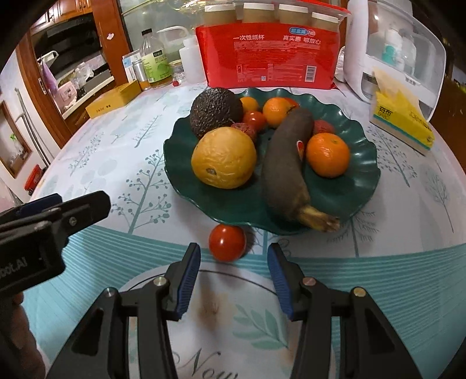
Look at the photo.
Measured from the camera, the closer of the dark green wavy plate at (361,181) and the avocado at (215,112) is the dark green wavy plate.
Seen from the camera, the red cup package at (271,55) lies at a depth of twenty-four centimetres.
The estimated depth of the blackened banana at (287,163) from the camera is thirteen centimetres.
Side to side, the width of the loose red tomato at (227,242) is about three centimetres.
